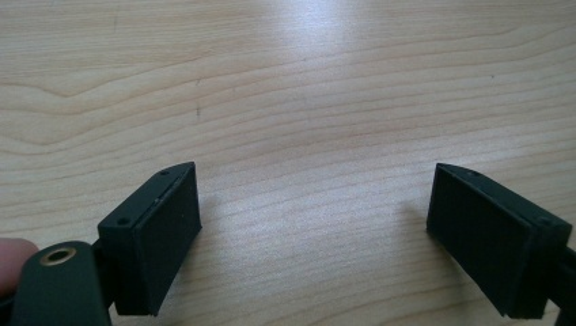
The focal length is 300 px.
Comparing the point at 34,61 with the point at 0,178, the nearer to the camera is the point at 0,178.
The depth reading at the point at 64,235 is 0.100 meters.
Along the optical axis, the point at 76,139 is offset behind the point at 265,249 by 0.020 meters.
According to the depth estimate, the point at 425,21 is 0.155 meters from the camera.
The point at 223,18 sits 0.155 meters from the camera.
